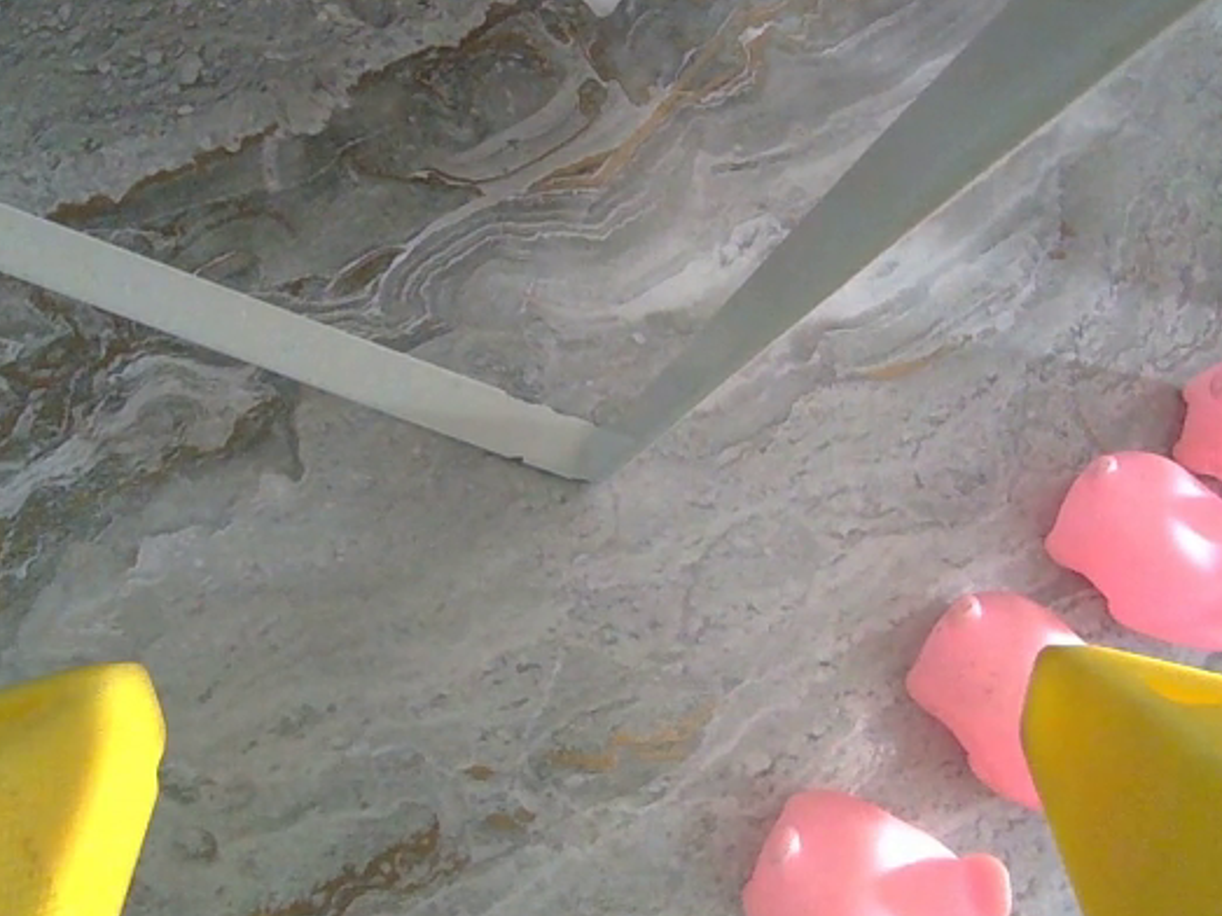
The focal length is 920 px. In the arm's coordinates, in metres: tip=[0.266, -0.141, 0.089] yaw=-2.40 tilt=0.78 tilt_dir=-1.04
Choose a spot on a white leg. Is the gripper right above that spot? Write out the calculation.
White leg: pixel (912, 129)
Where the gripper would land: (501, 686)
Error right in the picture: about 0.015 m
Error up in the picture: about 0.040 m
Picture right, in the arm's axes = (cos(yaw), sin(yaw)) = (cos(-2.40), sin(-2.40)) = (-0.737, -0.675)
Picture up, in the arm's axes = (-sin(yaw), cos(yaw)) = (0.675, -0.737)
Move = error right * picture right + error up * picture up = 0.015 * (-0.737, -0.675) + 0.040 * (0.675, -0.737) = (0.016, -0.040) m
Goal = tip + move = (0.266, -0.141) + (0.016, -0.040) = (0.282, -0.181) m
Distance to move = sqrt(0.016^2 + (-0.040)^2) = 0.043 m
Lined up (within 0.02 m)? 0.043 >= 0.02, so no
